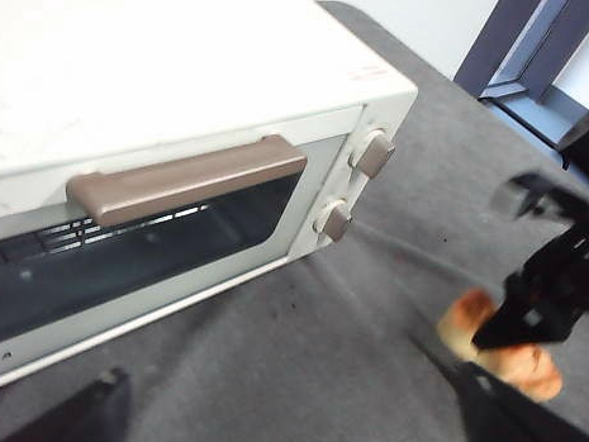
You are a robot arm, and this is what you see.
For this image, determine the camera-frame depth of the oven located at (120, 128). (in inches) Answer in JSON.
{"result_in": 10.8}
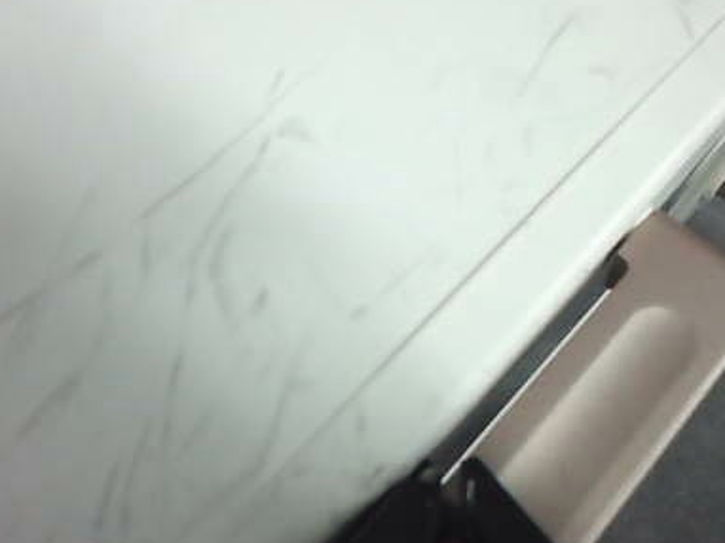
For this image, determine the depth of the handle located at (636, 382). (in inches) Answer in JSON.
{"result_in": 5.3}
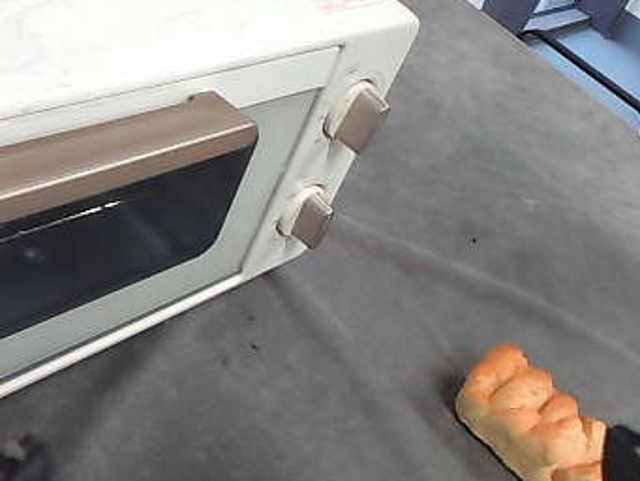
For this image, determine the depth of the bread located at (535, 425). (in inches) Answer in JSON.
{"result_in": 19.9}
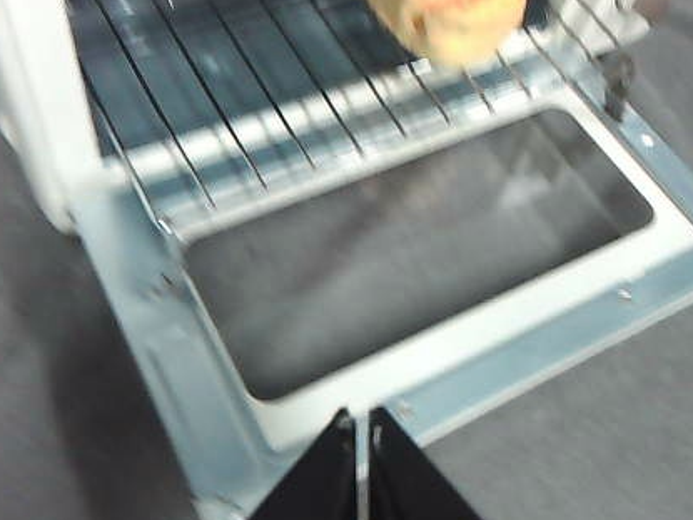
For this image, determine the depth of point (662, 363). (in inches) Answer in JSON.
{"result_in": 15.0}
